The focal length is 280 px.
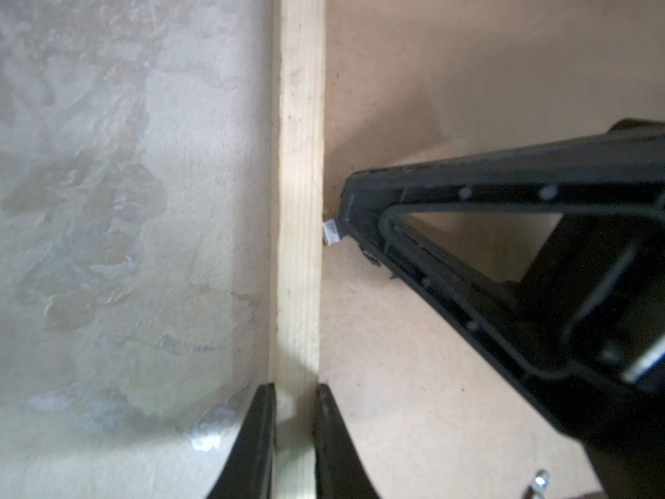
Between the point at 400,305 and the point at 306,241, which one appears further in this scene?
the point at 400,305

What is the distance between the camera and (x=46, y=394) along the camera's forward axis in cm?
8.4

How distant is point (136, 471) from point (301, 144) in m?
0.125

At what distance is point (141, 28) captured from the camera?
8.5 cm

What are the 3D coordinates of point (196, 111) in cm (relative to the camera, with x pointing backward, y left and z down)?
(-9.2, 4.8, -4.6)

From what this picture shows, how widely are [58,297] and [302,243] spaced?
0.084 meters

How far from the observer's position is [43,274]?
0.266 ft

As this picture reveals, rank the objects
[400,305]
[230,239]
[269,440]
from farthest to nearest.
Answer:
1. [400,305]
2. [230,239]
3. [269,440]

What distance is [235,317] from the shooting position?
0.102 m

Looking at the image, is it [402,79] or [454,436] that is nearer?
[402,79]

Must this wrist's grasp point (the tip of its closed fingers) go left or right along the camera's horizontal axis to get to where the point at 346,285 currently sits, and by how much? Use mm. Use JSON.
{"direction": "right", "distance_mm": 19}

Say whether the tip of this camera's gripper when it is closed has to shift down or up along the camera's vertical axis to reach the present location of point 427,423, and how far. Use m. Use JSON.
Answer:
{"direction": "down", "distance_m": 0.022}

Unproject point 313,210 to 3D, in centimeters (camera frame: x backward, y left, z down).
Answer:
(-9.2, 0.7, -1.2)

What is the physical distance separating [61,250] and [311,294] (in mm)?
85

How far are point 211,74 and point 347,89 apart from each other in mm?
50

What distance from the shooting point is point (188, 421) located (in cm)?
10.0

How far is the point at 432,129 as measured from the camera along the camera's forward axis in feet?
0.390

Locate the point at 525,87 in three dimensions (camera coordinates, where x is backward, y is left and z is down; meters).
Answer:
(-0.133, -0.083, -0.066)

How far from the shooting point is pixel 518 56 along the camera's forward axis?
130mm

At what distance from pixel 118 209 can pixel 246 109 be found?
0.056 metres

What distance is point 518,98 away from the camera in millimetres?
132

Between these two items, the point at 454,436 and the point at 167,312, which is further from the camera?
the point at 454,436

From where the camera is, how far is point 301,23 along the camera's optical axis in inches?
3.44

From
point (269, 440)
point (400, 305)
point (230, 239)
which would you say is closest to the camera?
point (269, 440)

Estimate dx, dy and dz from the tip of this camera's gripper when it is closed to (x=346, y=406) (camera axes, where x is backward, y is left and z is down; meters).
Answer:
(-0.023, -0.019, 0.011)

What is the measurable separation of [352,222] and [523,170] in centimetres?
4.3

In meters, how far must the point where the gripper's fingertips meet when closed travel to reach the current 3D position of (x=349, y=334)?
0.033
